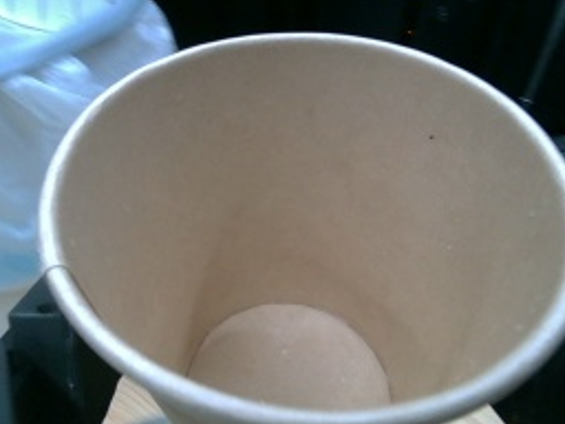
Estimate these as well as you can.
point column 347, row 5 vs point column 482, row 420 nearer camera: point column 482, row 420
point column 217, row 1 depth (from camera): 158 cm
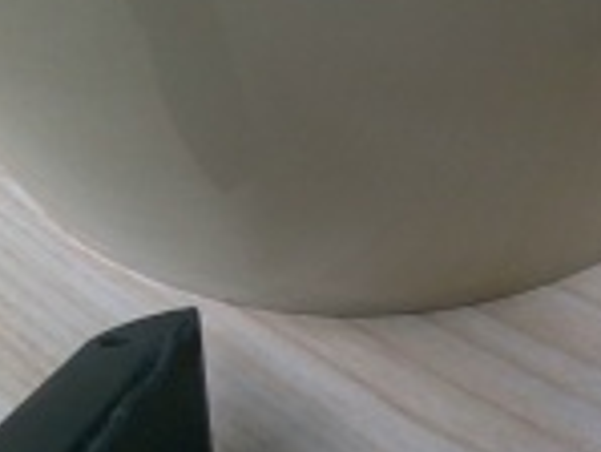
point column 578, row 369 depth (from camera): 11 cm
